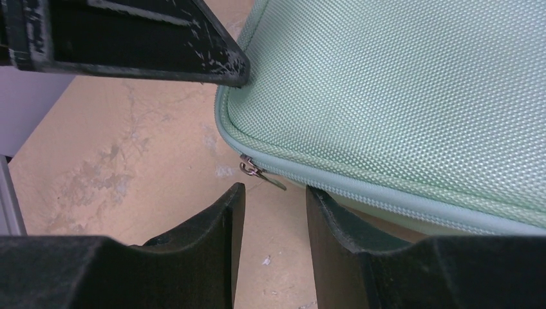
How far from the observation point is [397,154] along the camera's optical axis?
10.7 centimetres

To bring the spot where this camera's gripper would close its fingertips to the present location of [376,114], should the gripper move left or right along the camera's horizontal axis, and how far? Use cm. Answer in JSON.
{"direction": "right", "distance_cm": 4.2}

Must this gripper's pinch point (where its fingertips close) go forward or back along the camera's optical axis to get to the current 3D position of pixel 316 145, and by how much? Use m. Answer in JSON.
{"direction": "back", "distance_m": 0.028}

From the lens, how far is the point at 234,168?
9.84 inches

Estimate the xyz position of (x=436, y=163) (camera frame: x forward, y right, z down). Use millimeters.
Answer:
(101, 57, 2)

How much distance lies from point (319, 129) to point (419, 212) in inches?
2.02

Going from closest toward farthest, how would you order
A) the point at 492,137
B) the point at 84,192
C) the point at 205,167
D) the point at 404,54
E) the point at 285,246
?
1. the point at 492,137
2. the point at 404,54
3. the point at 285,246
4. the point at 205,167
5. the point at 84,192

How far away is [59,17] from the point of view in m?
0.093

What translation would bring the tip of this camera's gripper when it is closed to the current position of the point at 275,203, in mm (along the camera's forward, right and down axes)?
(74, 0, 20)

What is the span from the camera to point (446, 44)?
0.111 meters

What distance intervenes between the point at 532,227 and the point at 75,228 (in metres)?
0.396

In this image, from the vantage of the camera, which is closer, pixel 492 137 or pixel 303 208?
pixel 492 137

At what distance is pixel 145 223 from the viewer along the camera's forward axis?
0.276m

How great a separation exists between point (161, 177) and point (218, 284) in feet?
0.745

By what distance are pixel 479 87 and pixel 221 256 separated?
0.358 ft

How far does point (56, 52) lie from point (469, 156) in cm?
14.6

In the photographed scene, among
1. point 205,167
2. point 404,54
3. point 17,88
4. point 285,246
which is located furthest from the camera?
point 17,88

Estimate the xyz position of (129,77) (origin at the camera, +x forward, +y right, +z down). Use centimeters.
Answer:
(10.8, -5.8, -3.2)

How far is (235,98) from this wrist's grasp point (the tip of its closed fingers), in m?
0.052

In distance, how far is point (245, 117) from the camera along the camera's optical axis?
0.143 metres

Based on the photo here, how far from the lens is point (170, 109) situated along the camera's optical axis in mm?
306

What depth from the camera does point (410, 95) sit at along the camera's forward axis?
11.1 centimetres

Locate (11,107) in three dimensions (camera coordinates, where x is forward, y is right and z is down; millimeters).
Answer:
(418, -404, -78)

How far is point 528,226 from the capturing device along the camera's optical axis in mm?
86

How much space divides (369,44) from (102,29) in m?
0.108

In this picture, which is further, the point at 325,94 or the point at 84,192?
the point at 84,192

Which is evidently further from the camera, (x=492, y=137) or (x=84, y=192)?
(x=84, y=192)
